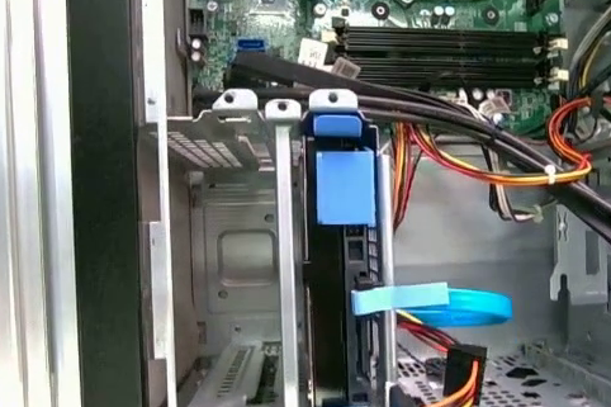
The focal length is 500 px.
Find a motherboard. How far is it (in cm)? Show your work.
Position in the image: (439, 8)
Opposite edges: (188, 29), (562, 29)
Span in the image = 562 − 188 = 374 px
Real span ≈ 24.6 cm
Depth = focal length × real span / span in the image = 500 × 24.6 / 374 = 32.9 cm
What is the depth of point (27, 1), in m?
0.31
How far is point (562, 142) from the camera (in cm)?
30.5
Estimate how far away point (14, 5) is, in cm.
31.1
